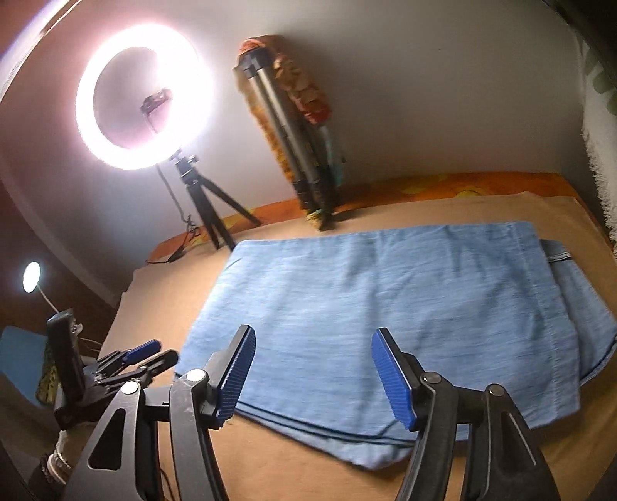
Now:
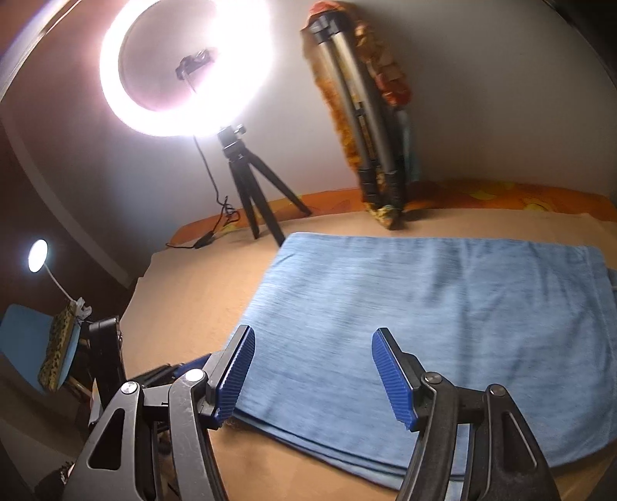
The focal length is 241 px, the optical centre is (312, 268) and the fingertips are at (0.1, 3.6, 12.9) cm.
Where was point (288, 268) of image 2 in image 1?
[235, 270]
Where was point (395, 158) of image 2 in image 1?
[319, 168]
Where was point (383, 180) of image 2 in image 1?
[313, 189]
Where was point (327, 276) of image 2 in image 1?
[265, 274]
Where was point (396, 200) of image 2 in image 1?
[323, 204]
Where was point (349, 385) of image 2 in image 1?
[279, 358]
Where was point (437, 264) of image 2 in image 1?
[353, 255]
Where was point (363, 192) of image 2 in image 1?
[300, 200]
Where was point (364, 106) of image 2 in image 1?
[287, 128]
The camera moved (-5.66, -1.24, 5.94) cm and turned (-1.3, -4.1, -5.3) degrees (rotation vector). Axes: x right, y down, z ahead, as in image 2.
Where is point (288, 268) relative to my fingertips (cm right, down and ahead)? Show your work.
Same point in image 1: (235, 270)
Lens distortion: too large to triangulate
Estimated depth ≈ 29.5 cm
Right of the camera = (x - centre x) * depth / focal length = (288 - 312) * 29.5 / 241 = -2.9 cm
Down from the camera = (y - centre y) * depth / focal length = (268 - 268) * 29.5 / 241 = 0.0 cm
From the fingertips = (right, down, depth) - fingertips = (-2.9, 0.0, 29.5) - (0.1, 3.6, 12.9) = (-3.0, -3.6, 16.6) cm
Would the fingertips close on that exact spot? no
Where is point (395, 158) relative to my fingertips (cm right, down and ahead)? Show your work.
Same point in image 1: (319, 168)
Lens distortion: too large to triangulate
Estimated depth ≈ 27.2 cm
Right of the camera ≈ 10.6 cm
Down from the camera ≈ -14.1 cm
From the fingertips = (right, down, depth) - fingertips = (10.6, -14.1, 27.2) - (0.1, 3.6, 12.9) = (10.5, -17.7, 14.3) cm
Would the fingertips close on that exact spot? no
